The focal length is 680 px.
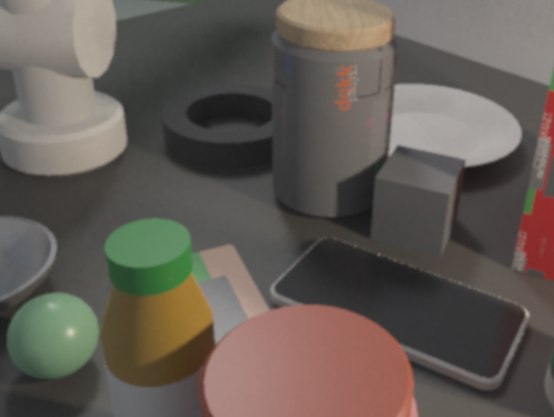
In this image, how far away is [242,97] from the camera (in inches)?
24.71

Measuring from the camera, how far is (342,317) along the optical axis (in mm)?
267

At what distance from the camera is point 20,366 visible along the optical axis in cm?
36.5

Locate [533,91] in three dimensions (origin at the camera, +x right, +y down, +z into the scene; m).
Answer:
(0.272, -0.124, 0.693)

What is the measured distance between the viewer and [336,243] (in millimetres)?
461

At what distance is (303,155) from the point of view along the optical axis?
1.542 feet

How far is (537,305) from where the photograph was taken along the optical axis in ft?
1.366

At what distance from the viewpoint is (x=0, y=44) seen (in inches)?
19.94

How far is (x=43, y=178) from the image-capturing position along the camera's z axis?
1.808 ft

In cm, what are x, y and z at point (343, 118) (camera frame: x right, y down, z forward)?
(4.4, -5.9, 44.8)

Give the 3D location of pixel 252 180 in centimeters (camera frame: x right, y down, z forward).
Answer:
(-1.8, -2.2, 54.5)

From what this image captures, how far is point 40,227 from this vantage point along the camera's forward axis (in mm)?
455
